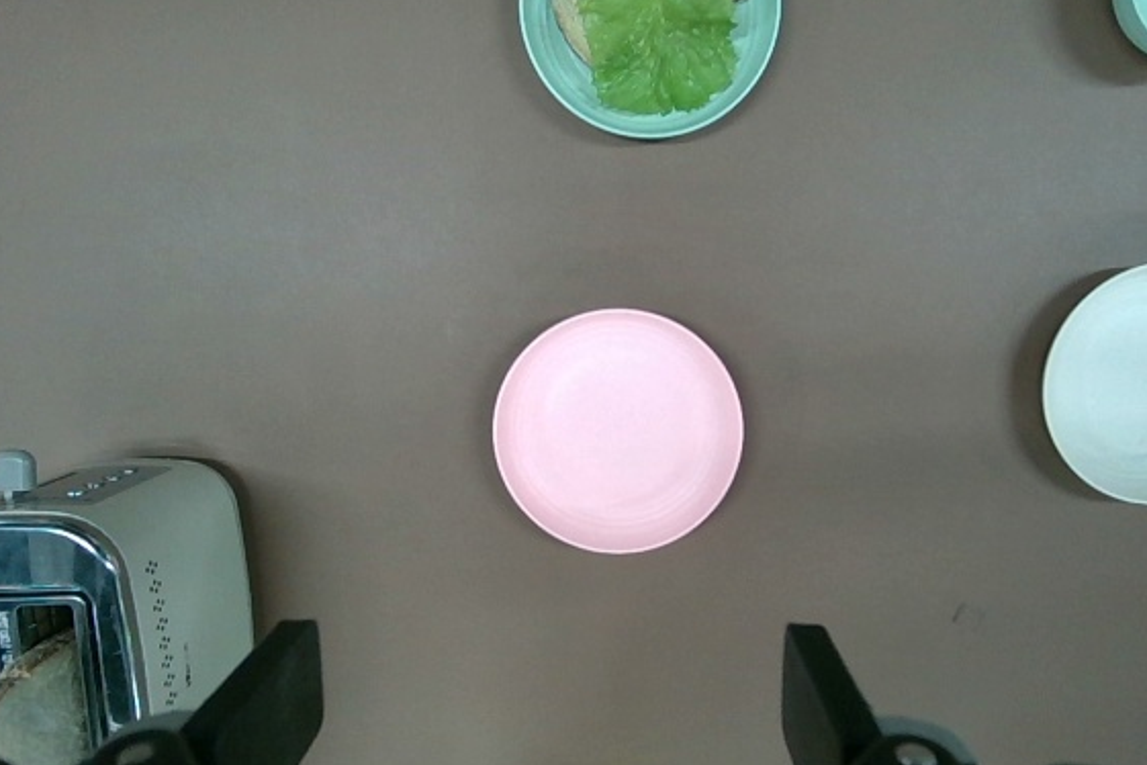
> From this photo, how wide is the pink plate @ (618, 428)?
Approximately 20.4 centimetres.
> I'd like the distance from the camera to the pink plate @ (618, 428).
Its depth is about 66.1 centimetres.
